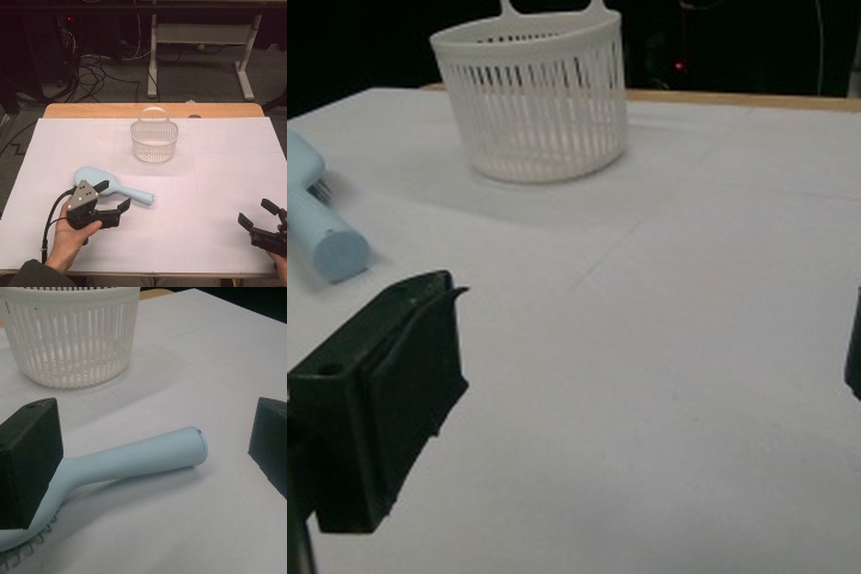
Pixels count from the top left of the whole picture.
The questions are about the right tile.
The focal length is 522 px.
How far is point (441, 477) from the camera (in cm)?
17.5
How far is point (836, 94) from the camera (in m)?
1.56
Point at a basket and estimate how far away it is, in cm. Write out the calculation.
Pixel: (537, 101)
Edge pixels: (452, 96), (623, 85)
Apparent size = sqrt((623 - 452)^2 + (96 - 85)^2) = 171 px
Actual size ≈ 11.6 cm
Depth = focal length * actual size / apparent size = 522 * 11.6 / 171 = 35.4 cm
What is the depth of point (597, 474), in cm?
16.9
